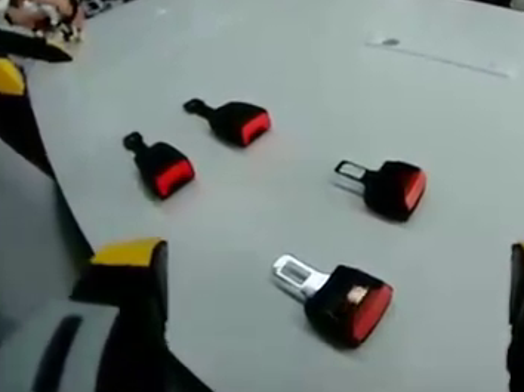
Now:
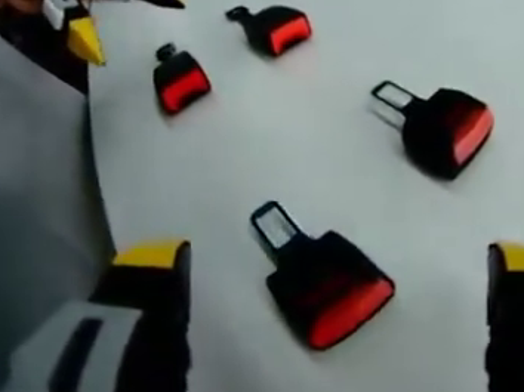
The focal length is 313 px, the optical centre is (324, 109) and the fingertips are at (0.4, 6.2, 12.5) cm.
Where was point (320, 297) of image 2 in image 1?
[349, 305]
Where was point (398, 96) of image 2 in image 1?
[355, 171]
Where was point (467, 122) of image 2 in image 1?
[410, 181]
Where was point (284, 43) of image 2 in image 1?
[251, 135]
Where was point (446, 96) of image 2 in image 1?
[391, 166]
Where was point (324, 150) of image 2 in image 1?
[308, 215]
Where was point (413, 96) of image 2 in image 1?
[366, 169]
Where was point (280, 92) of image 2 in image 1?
[256, 176]
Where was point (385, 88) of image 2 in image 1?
[344, 165]
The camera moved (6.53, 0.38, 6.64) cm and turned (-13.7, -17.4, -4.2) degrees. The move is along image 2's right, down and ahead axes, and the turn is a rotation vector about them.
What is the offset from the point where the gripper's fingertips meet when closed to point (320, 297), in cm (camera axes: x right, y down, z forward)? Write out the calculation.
In image 1: (349, 305)
Lens distortion: large, but it has little effect on this depth
Without the rotation = (349, 305) rotated by (13.7, 17.4, 4.2) degrees = (430, 226)
Parallax in x = 430 - 320 = 110 px
Pixels from centre = 430 - 324 = 106 px
Depth = (focal length × move right - pixels from centre × move ahead) / parallax = (313 × 6.53 - 106 × 6.64) / 110 = (2043.89 - 703.84) / 110 = 1340.05 / 110 = 12.2 cm
Right of the camera ≈ -0.2 cm
Down from the camera ≈ 8.4 cm
From the fingertips = (right, down, depth) - fingertips = (-0.2, 8.4, 12.2) - (0.4, 6.2, 12.5) = (-0.6, 2.2, -0.3) cm
Between the fingers? no
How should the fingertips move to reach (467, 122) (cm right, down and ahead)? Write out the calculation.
In image 1: (410, 181)
Lens distortion: too large to triangulate
Estimated depth ≈ 17.3 cm
Right of the camera ≈ 8.5 cm
Down from the camera ≈ 0.7 cm
From the fingertips = (right, down, depth) - fingertips = (8.5, 0.7, 17.3) - (0.4, 6.2, 12.5) = (8.1, -5.5, 4.8) cm
Between the fingers? no
